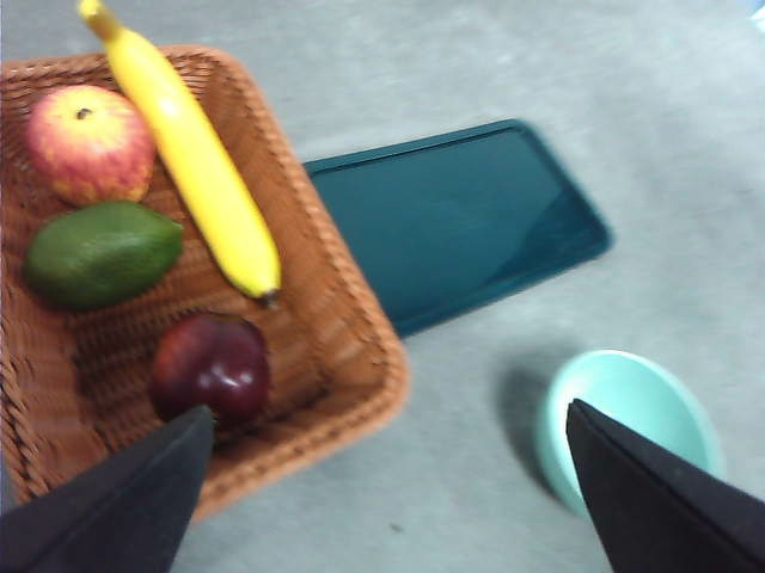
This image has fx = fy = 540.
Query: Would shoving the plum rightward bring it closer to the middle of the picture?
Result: yes
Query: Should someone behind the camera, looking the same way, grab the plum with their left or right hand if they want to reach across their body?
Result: right
